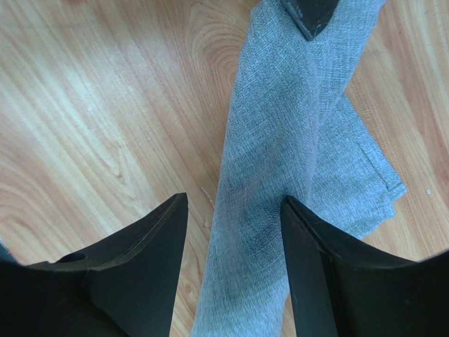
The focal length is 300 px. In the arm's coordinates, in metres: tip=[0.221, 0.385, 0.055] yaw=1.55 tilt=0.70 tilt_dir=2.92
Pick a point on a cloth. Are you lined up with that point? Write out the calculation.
Cloth: at (303, 152)
Going straight down, the gripper lands at: (232, 202)
Offset right in the image ≈ 0.036 m
Offset up in the image ≈ 0.024 m
Image right, in the arm's axes = (cos(yaw), sin(yaw)) = (cos(1.55), sin(1.55)) = (0.021, 1.000)
Image up, in the arm's axes = (-sin(yaw), cos(yaw)) = (-1.000, 0.021)
Move = offset right · image right + offset up · image up = 0.036 · (0.021, 1.000) + 0.024 · (-1.000, 0.021) = (-0.023, 0.037) m
New position = tip + move = (0.221, 0.385) + (-0.023, 0.037) = (0.198, 0.422) m
Distance to move = √((-0.023)² + 0.037²) = 0.044 m
Lined up (within 0.02 m)? 0.044 ≥ 0.02, so no
